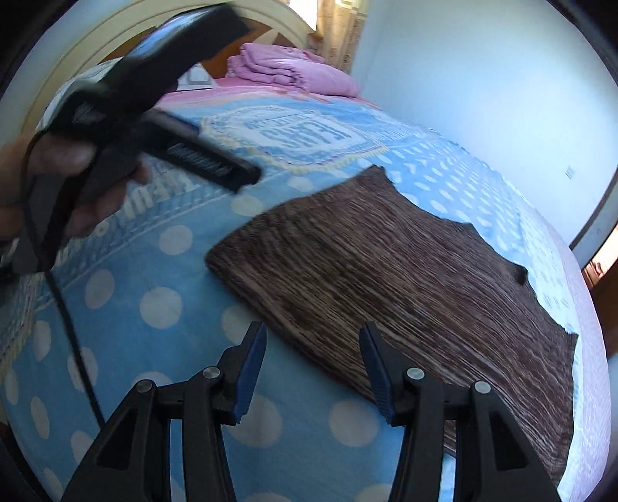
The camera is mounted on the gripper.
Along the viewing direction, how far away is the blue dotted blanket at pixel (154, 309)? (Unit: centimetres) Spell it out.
twelve centimetres

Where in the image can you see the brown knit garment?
(386, 278)

